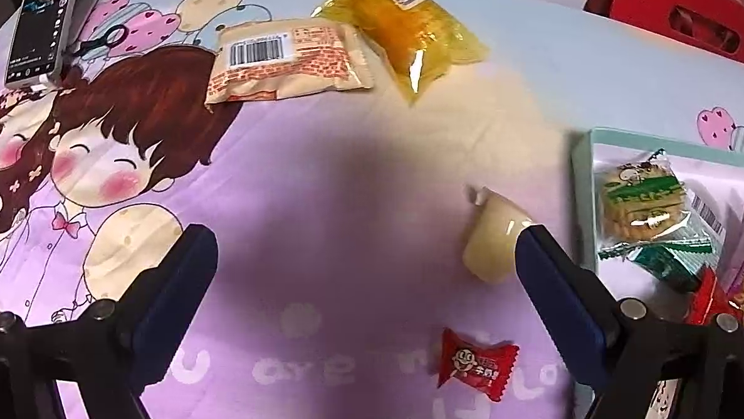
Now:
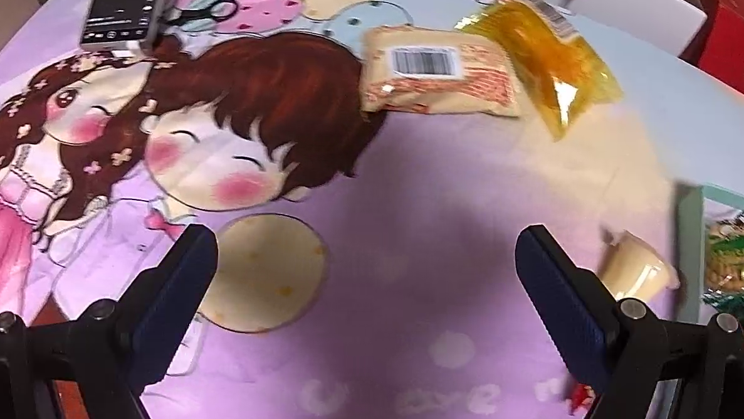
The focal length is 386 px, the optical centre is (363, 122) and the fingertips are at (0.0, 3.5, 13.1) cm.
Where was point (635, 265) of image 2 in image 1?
[499, 222]
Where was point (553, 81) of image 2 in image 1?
[399, 48]
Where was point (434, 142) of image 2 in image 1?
[282, 124]
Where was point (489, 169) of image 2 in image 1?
[336, 143]
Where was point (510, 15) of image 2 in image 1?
out of view
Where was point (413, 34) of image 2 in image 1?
[253, 27]
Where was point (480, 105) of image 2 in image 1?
[322, 83]
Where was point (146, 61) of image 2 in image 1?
[55, 90]
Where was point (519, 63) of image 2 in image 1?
[368, 37]
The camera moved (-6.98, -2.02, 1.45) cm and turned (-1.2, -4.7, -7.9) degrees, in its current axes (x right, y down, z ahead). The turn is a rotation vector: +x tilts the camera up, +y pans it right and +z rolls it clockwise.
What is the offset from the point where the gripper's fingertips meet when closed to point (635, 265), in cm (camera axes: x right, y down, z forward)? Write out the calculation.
Same point in image 1: (499, 222)
Lens distortion: too large to triangulate
Depth ≈ 15.1 cm
Right of the camera ≈ 13.9 cm
Down from the camera ≈ 7.3 cm
Offset = (right, down, depth) − fingertips = (13.9, 7.3, 15.1) − (0.0, 3.5, 13.1) = (13.9, 3.8, 2.0) cm
Is that point where the fingertips would close? no
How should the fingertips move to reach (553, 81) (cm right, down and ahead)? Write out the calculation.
Same point in image 1: (399, 48)
Lens distortion: too large to triangulate
Depth ≈ 21.7 cm
Right of the camera ≈ 11.7 cm
Down from the camera ≈ -2.5 cm
Offset = (right, down, depth) − fingertips = (11.7, -2.5, 21.7) − (0.0, 3.5, 13.1) = (11.7, -6.0, 8.6) cm
Is that point where the fingertips would close? no
